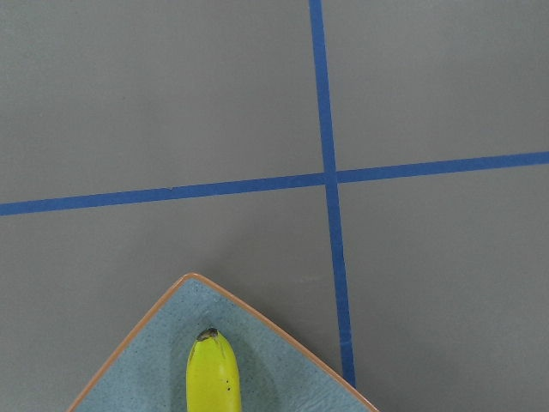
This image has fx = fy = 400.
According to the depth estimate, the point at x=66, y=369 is 342 mm from the camera.
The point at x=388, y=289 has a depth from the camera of 335 mm.
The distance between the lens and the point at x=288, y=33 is 330 mm.
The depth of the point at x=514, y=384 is 336 mm.
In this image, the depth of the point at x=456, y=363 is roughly 336 mm.
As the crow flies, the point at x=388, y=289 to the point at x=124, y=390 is 220 mm.
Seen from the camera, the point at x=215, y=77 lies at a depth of 332 mm.
